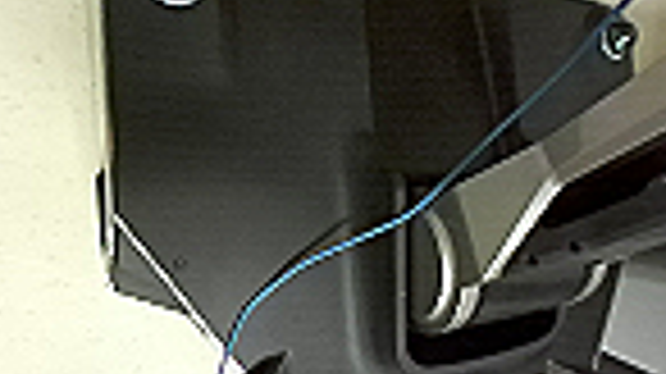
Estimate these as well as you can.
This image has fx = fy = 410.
Prompt: How far from the camera would you say point (x=558, y=198) is (mm)? Roughly is fine. Number only.
Response: 267

Prompt: Report the point-to-point distance between point (x=11, y=70) and point (x=15, y=20). Answer in mm. Roughly is fine. Number only.
Response: 65

Prompt: Say how far point (x=221, y=248) is from point (x=362, y=285). Answer in mm. Roughly is fine. Number only.
Response: 126

